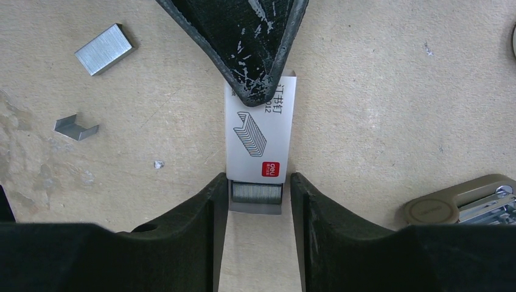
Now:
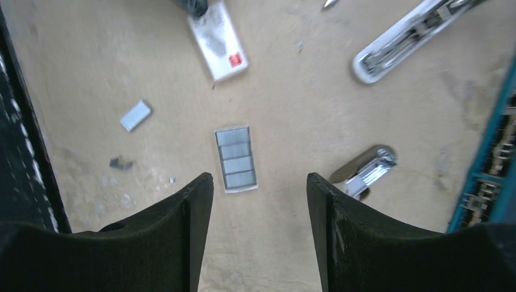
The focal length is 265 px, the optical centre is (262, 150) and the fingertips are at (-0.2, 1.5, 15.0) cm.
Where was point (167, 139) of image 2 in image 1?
[157, 99]
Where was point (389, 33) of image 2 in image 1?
out of view
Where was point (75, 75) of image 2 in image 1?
out of view
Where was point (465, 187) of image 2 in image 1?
out of view
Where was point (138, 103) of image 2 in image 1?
[110, 27]
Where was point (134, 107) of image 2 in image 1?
[103, 32]
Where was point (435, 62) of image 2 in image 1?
out of view
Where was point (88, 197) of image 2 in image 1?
[31, 164]
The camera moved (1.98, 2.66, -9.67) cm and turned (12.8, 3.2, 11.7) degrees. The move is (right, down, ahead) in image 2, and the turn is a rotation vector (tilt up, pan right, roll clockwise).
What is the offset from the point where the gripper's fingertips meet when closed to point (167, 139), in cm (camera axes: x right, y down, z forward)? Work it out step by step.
Match in image 1: (157, 99)
Lens distortion: small
Corrected for the turn = (157, 99) rotated by (-12.8, -3.2, -11.7) degrees = (138, 182)
Disparity in y = 182 − 139 = 43 px
Pixels from centre = 182 − 150 = 32 px
Depth = (focal length × move down − pixels from centre × move ahead) ÷ disparity = (265 × 2.66 − 32 × (-9.67)) ÷ 43 = (704.9 − (-309.44)) ÷ 43 = 1014.34 ÷ 43 = 23.6 cm
Right of the camera = (x − centre x) × depth ÷ focal length = (167 − 262) × 23.6 ÷ 265 = -8.5 cm
Down from the camera = (y − centre y) × depth ÷ focal length = (139 − 150) × 23.6 ÷ 265 = -1.0 cm
Offset = (right, down, depth) − fingertips = (-8.5, -1.0, 23.6) − (-0.2, 1.5, 15.0) = (-8.3, -2.5, 8.6) cm
Between the fingers? no
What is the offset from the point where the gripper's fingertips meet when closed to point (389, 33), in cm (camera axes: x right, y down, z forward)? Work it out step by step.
Match in image 1: out of view, so can't triangulate
Depth by eye ≈ 23.0 cm
Right of the camera = (x − centre x) × depth ÷ focal length = (389 − 262) × 23.0 ÷ 265 = 11.0 cm
Down from the camera = (y − centre y) × depth ÷ focal length = (33 − 150) × 23.0 ÷ 265 = -10.2 cm
Offset = (right, down, depth) − fingertips = (11.0, -10.2, 23.0) − (-0.2, 1.5, 15.0) = (11.2, -11.7, 8.0) cm
Between the fingers? no
